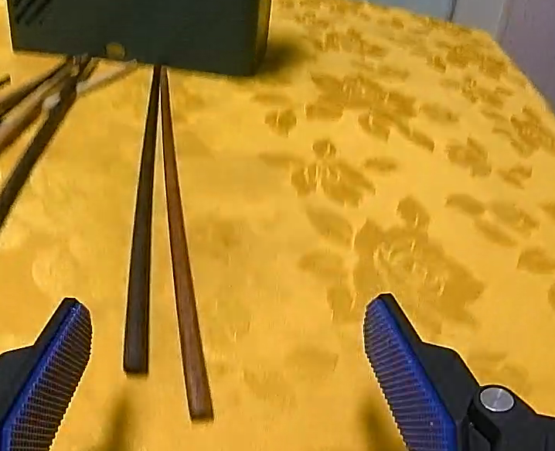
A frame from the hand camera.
Prompt: Please report the distance between the lens and pixel (356, 203).
Response: 235 mm

Prompt: Can you tell how far pixel (318, 347) is from the camera?
Response: 168 mm

Prompt: Would you say pixel (117, 32) sits under 500 mm away from the camera?
Response: yes

Prompt: Please compute the straight-line distance between pixel (35, 222) and pixel (323, 34).
Response: 337 mm

Prompt: How far is pixel (318, 347) to pixel (356, 203)?
Response: 90 mm

Prompt: Estimate how far from the lens pixel (188, 70) is.
Response: 330 mm

Prompt: Distance of pixel (35, 222) from the lens?
Response: 194 mm

